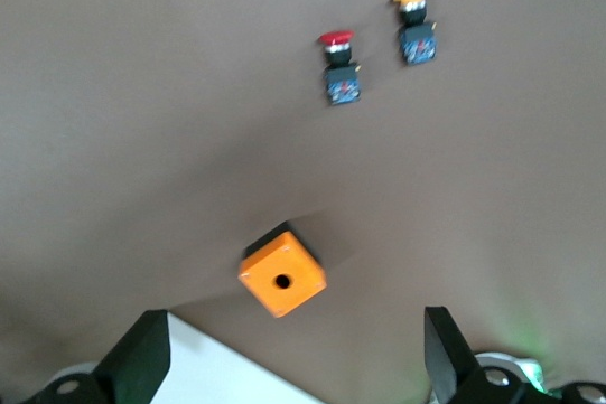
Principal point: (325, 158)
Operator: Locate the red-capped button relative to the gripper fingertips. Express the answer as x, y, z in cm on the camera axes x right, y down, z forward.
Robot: (2.1, -19.0, 30.6)
